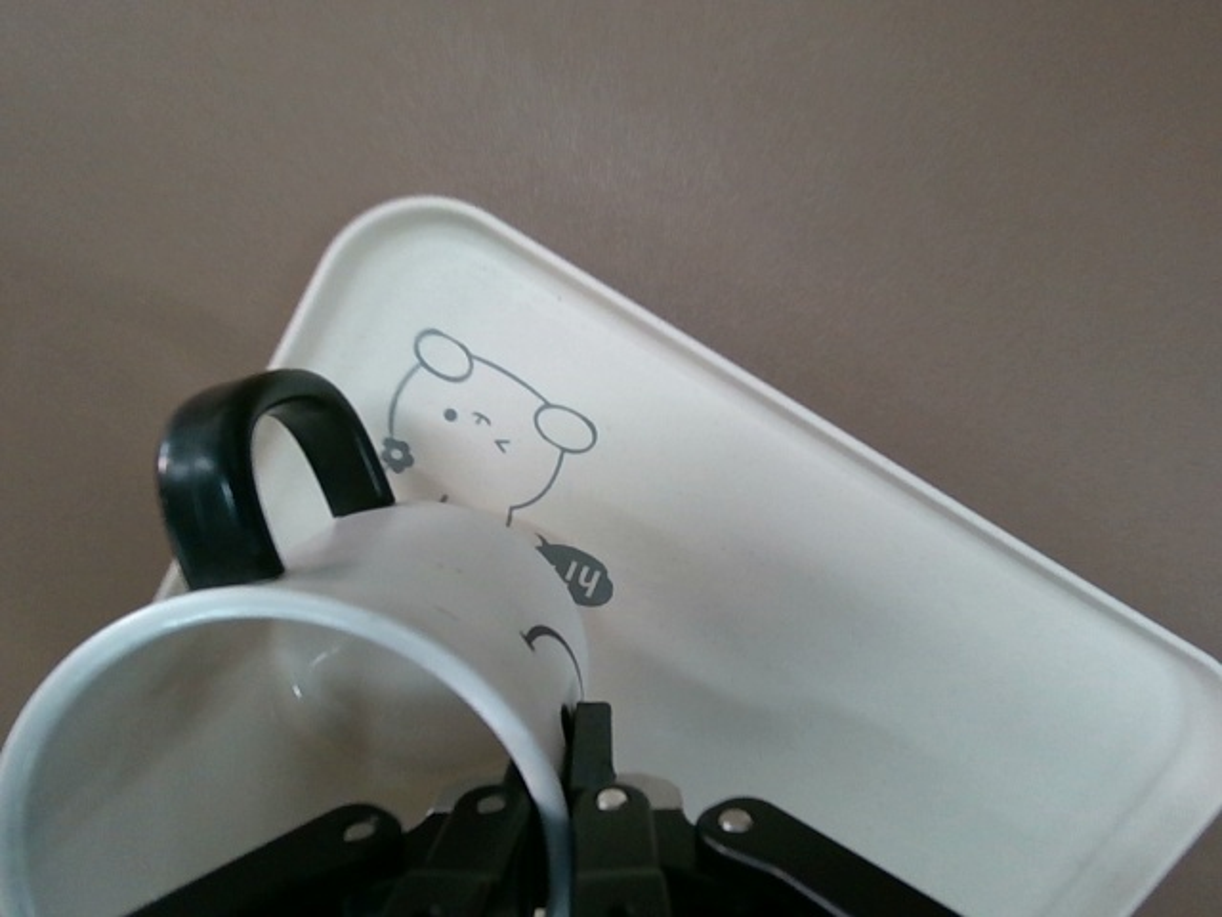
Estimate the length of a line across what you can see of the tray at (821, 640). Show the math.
Physical size ~ 31.7 cm
Opposite edges: (288, 327), (1166, 868)
Size in the image = sqrt((1166 - 288)**2 + (868 - 327)**2) = 1031 px
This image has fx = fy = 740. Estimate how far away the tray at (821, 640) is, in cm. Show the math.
Distance from the camera = focal length * physical size / size in the image = 740 * 31.7 / 1031 = 22.8 cm
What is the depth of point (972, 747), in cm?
23.0
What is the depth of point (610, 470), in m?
0.221
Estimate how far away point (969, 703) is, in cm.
22.8
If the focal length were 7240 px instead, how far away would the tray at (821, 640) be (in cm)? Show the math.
Distance from the camera = focal length * physical size / size in the image = 7240 * 31.7 / 1031 = 222.6 cm
